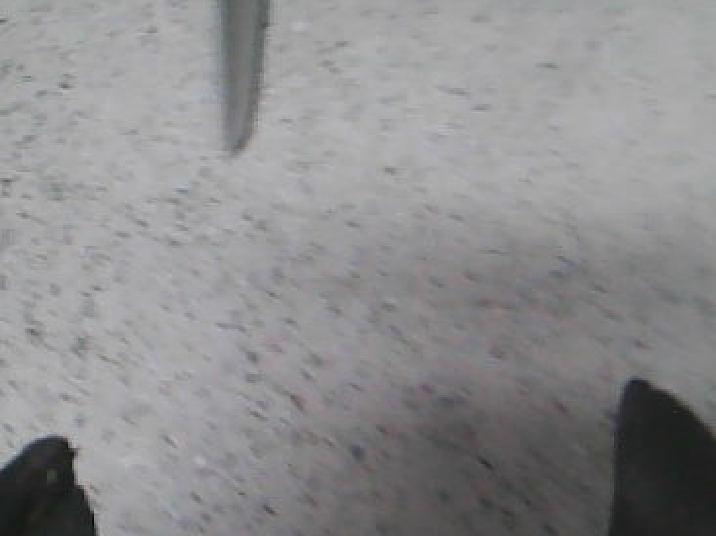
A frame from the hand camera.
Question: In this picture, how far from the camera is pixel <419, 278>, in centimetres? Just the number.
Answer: 24.4

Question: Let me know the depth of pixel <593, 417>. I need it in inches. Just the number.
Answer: 9.4

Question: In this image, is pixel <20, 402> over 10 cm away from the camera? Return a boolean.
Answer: true

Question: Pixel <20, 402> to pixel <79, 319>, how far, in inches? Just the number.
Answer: 0.9

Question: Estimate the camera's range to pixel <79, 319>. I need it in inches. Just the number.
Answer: 9.3

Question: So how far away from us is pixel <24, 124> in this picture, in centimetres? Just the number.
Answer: 24.6

